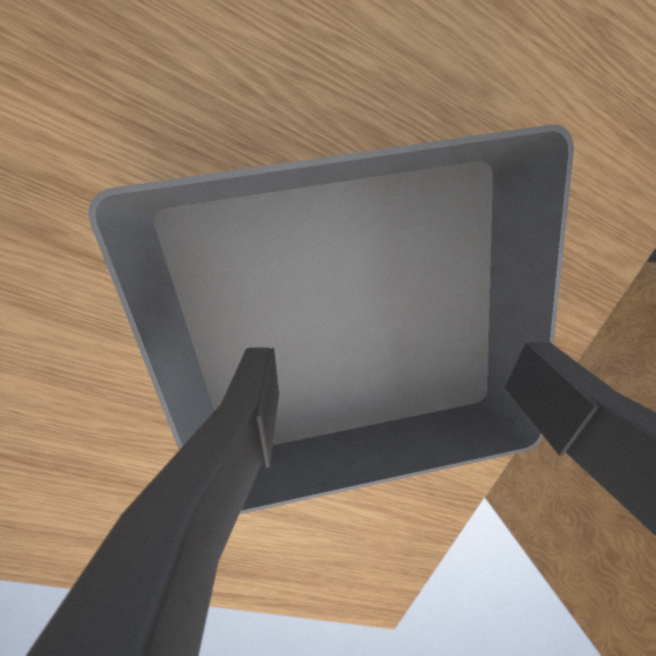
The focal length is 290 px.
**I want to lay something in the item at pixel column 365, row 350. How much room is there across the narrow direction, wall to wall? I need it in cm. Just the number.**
17

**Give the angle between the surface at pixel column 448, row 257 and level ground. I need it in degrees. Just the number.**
0

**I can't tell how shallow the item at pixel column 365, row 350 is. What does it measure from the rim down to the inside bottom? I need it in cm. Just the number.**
5

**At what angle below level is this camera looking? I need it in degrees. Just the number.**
71

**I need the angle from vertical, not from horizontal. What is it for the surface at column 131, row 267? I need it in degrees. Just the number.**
0

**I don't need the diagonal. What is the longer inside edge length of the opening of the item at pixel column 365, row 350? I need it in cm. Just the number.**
20

